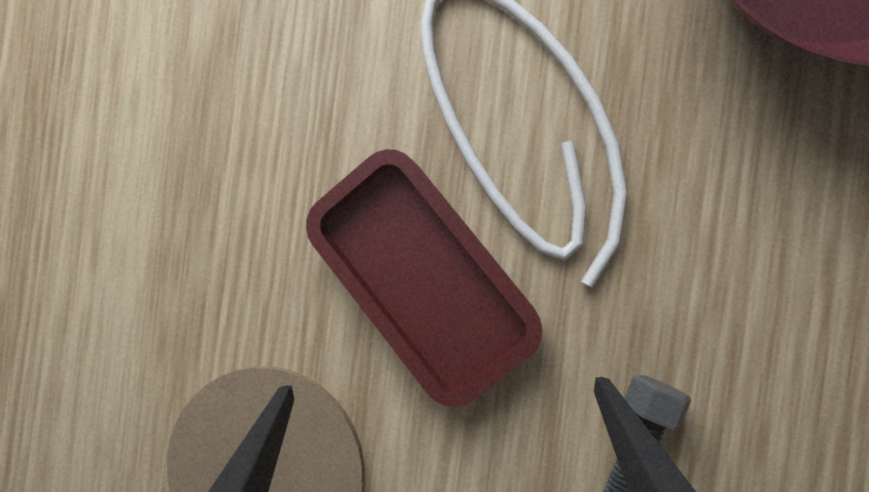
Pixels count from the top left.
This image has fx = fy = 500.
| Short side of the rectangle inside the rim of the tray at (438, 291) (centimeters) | 4.0 cm |
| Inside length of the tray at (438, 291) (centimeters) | 8.6 cm |
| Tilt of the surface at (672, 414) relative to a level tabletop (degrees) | 1 degree |
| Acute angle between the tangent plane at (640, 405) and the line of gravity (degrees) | 30 degrees |
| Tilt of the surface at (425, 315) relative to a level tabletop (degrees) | 0 degrees |
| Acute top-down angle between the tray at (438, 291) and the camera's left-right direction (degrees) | 51 degrees |
